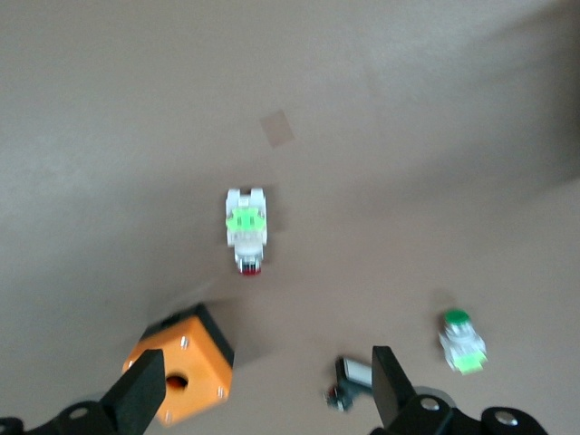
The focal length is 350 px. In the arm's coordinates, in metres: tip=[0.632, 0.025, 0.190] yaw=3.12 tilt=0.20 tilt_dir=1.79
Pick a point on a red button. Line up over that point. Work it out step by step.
Red button: at (246, 229)
Spot straight below the gripper: (272, 227)
Gap right in the image ≈ -0.024 m
Gap up in the image ≈ 0.007 m
Image right, in the arm's axes = (cos(yaw), sin(yaw)) = (cos(3.12), sin(3.12)) = (-1.000, 0.022)
Image up, in the arm's axes = (-sin(yaw), cos(yaw)) = (-0.022, -1.000)
Move = gap right × image right + gap up × image up = -0.024 × (-1.000, 0.022) + 0.007 × (-0.022, -1.000) = (0.024, -0.008) m
Target = tip + move = (0.632, 0.025) + (0.024, -0.008) = (0.656, 0.017) m
Length of the move = √(0.024² + (-0.008)²) = 0.025 m
Lined up to begin with (within 0.02 m)? 0.025 ≥ 0.02, so no
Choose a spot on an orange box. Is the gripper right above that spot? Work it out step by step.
Orange box: at (178, 362)
Spot straight below the gripper: (272, 227)
Gap right in the image ≈ -0.090 m
Gap up in the image ≈ -0.106 m
Image right, in the arm's axes = (cos(yaw), sin(yaw)) = (cos(3.12), sin(3.12)) = (-1.000, 0.022)
Image up, in the arm's axes = (-sin(yaw), cos(yaw)) = (-0.022, -1.000)
Move = gap right × image right + gap up × image up = -0.090 × (-1.000, 0.022) + (-0.106) × (-0.022, -1.000) = (0.092, 0.104) m
Target = tip + move = (0.632, 0.025) + (0.092, 0.104) = (0.724, 0.129) m
Length of the move = √(0.092² + 0.104²) = 0.139 m
Lined up (within 0.02 m)? 0.139 ≥ 0.02, so no
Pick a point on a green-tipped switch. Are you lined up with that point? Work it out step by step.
Green-tipped switch: at (460, 340)
Spot straight below the gripper: (272, 227)
Gap right in the image ≈ 0.200 m
Gap up in the image ≈ -0.128 m
Image right, in the arm's axes = (cos(yaw), sin(yaw)) = (cos(3.12), sin(3.12)) = (-1.000, 0.022)
Image up, in the arm's axes = (-sin(yaw), cos(yaw)) = (-0.022, -1.000)
Move = gap right × image right + gap up × image up = 0.200 × (-1.000, 0.022) + (-0.128) × (-0.022, -1.000) = (-0.197, 0.132) m
Target = tip + move = (0.632, 0.025) + (-0.197, 0.132) = (0.435, 0.157) m
Length of the move = √((-0.197)² + 0.132²) = 0.237 m
Lined up (within 0.02 m)? 0.237 ≥ 0.02, so no
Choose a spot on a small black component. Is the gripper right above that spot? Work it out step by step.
Small black component: at (355, 381)
Spot straight below the gripper: (272, 227)
Gap right in the image ≈ 0.084 m
Gap up in the image ≈ -0.167 m
Image right, in the arm's axes = (cos(yaw), sin(yaw)) = (cos(3.12), sin(3.12)) = (-1.000, 0.022)
Image up, in the arm's axes = (-sin(yaw), cos(yaw)) = (-0.022, -1.000)
Move = gap right × image right + gap up × image up = 0.084 × (-1.000, 0.022) + (-0.167) × (-0.022, -1.000) = (-0.080, 0.169) m
Target = tip + move = (0.632, 0.025) + (-0.080, 0.169) = (0.552, 0.194) m
Length of the move = √((-0.080)² + 0.169²) = 0.187 m
Lined up (within 0.02 m)? 0.187 ≥ 0.02, so no
